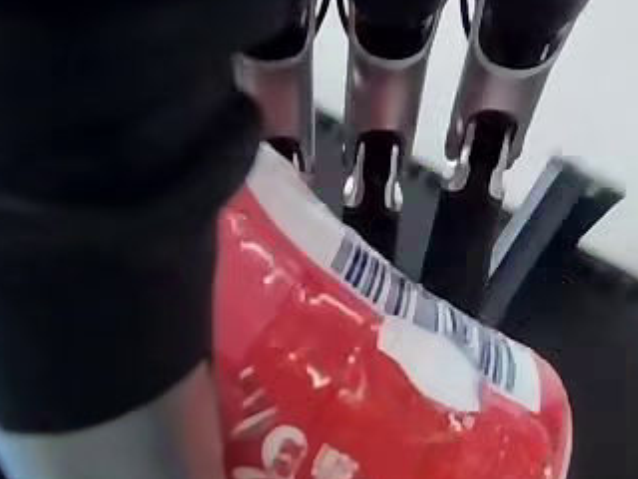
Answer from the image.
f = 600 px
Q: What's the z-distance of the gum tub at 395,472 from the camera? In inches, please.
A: 3.5
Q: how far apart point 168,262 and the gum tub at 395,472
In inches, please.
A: 2.0
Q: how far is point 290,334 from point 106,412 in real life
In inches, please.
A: 1.2
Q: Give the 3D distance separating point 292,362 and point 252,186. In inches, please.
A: 1.1
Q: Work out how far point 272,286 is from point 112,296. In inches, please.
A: 1.3
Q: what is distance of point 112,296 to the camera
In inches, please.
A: 2.4
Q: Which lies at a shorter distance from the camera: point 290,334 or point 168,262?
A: point 168,262
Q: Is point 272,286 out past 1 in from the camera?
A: yes
